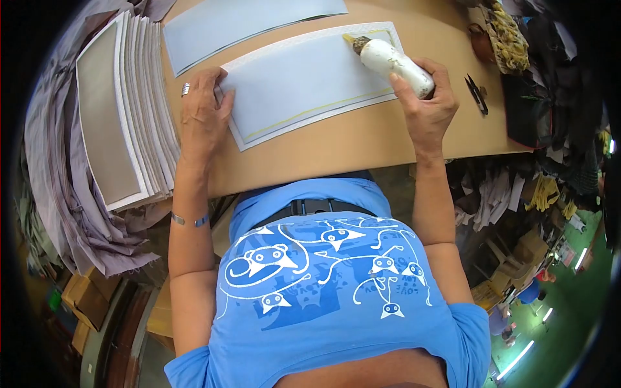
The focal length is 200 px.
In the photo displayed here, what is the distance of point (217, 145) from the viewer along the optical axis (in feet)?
0.670

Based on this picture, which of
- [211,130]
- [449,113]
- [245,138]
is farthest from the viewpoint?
[245,138]

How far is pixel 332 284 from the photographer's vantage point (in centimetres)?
16.0

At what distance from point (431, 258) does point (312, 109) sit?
0.266 meters

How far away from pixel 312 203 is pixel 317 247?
0.293 feet

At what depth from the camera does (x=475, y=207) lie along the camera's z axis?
71.6cm

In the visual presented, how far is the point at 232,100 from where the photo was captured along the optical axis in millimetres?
210

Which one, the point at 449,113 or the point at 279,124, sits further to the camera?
the point at 279,124

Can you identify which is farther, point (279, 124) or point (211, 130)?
point (279, 124)

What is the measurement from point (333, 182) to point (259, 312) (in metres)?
0.203

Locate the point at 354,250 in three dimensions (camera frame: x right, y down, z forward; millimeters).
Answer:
(34, 43, 178)

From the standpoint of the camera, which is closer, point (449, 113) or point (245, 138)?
point (449, 113)

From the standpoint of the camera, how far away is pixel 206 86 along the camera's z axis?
0.158 metres

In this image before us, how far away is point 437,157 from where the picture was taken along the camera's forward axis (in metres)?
0.206

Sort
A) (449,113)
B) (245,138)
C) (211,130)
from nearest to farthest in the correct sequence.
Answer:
1. (449,113)
2. (211,130)
3. (245,138)

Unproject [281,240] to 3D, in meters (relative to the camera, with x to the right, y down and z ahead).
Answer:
(-0.034, 0.035, 0.182)

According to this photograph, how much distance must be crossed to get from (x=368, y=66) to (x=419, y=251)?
0.754ft

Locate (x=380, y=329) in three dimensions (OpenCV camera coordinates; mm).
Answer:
(53, 106, 137)

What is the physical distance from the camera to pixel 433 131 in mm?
181

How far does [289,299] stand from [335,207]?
13.9 cm

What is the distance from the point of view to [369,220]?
208 millimetres

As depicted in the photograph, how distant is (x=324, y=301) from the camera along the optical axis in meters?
0.153

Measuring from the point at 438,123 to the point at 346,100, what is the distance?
13.3 cm
